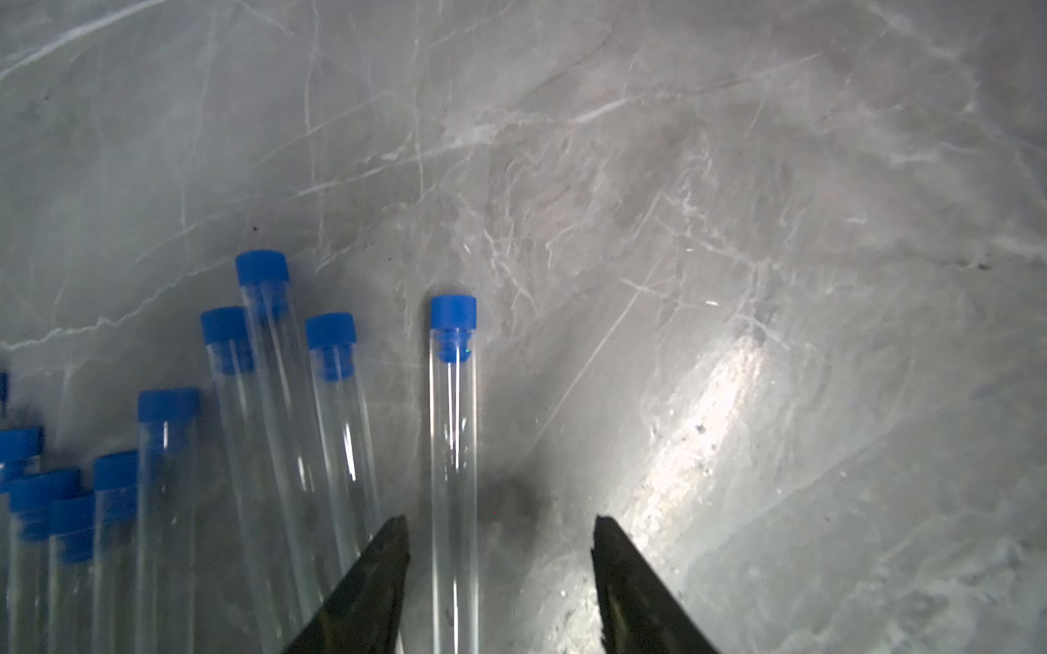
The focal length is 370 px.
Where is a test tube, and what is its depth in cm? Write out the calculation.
Location: (452, 319)
Edges: (431, 474), (476, 474)
Apparent size = 476 - 431 = 45 px
Physical size: about 1.6 cm
Depth = focal length * physical size / apparent size = 370 * 1.6 / 45 = 13.2 cm
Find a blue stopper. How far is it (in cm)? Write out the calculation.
Location: (223, 323)
Edges: (221, 307), (232, 374)
Apparent size = sqrt((232 - 221)^2 + (374 - 307)^2) = 68 px
Physical size: about 2.3 cm
Depth = focal length * physical size / apparent size = 370 * 2.3 / 68 = 12.5 cm
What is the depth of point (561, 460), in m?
0.12
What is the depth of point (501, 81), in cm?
13.5
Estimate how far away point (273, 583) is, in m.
0.13
